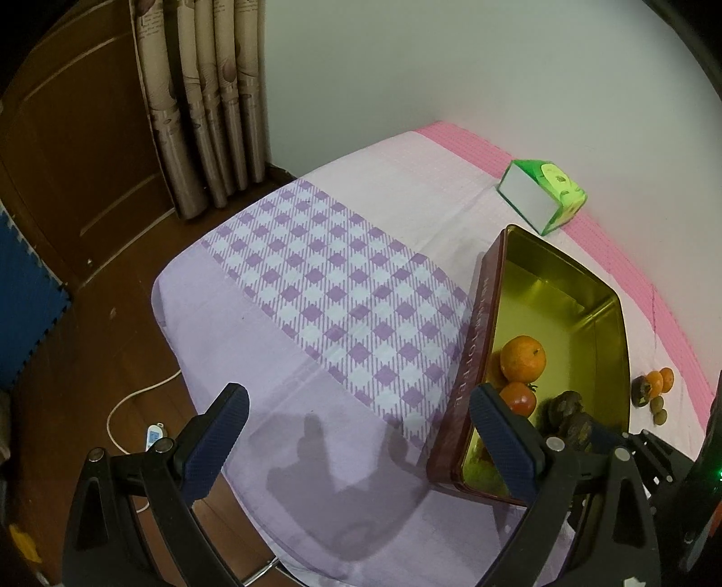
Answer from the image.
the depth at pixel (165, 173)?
69 centimetres.
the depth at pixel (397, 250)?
26 centimetres.
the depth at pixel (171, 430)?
59 centimetres.
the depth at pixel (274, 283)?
23 centimetres.
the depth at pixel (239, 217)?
26 centimetres.
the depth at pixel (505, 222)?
31 centimetres.
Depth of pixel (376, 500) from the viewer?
15 centimetres.
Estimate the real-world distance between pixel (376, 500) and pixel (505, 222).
33 centimetres.
